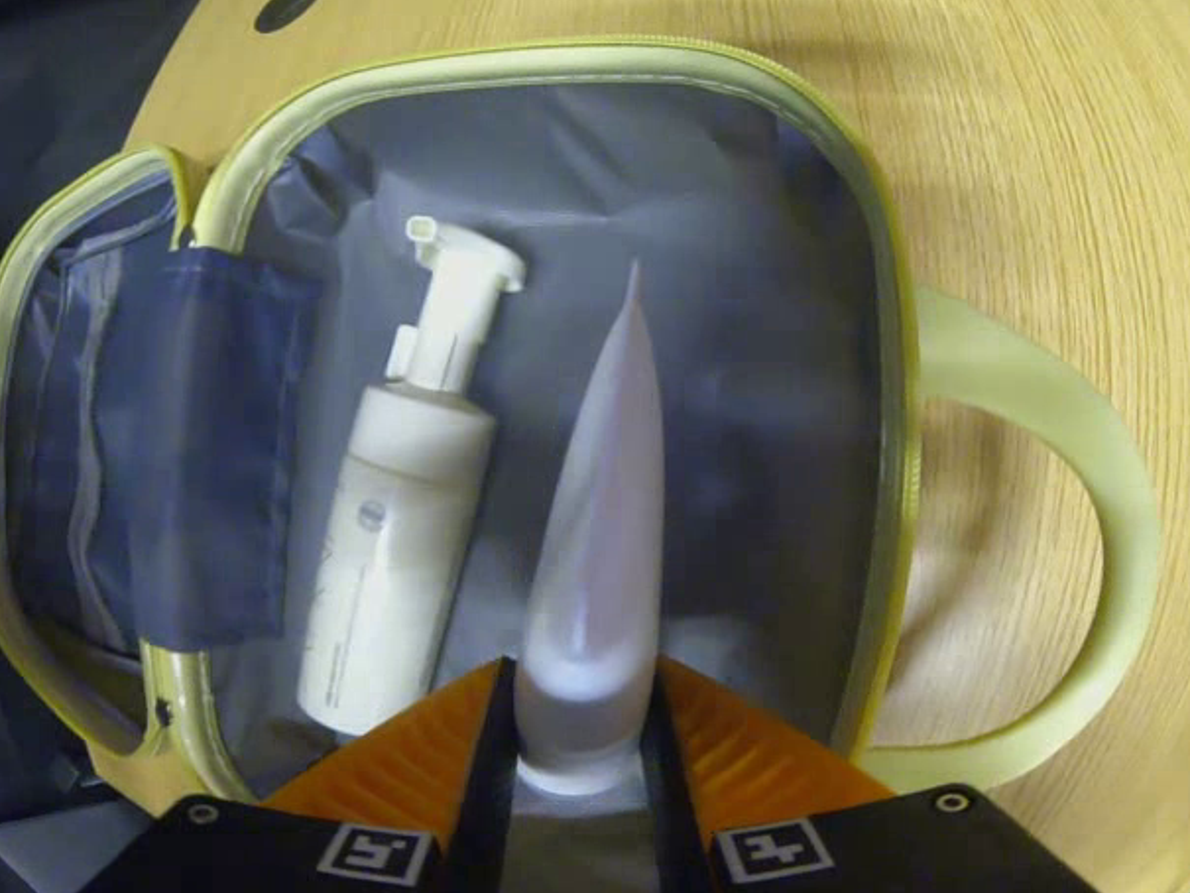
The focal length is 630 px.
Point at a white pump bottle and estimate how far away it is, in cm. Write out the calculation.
Pixel: (402, 535)
Edges: (343, 466), (479, 499)
Span in the image = sqrt((479 - 343)^2 + (499 - 466)^2) = 140 px
Real span: about 4.5 cm
Distance = focal length * real span / span in the image = 630 * 4.5 / 140 = 20.2 cm
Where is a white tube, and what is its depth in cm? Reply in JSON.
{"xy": [602, 516], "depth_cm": 11.3}
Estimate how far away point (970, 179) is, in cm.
17.2
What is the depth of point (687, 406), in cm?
17.7
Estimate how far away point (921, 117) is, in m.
0.18
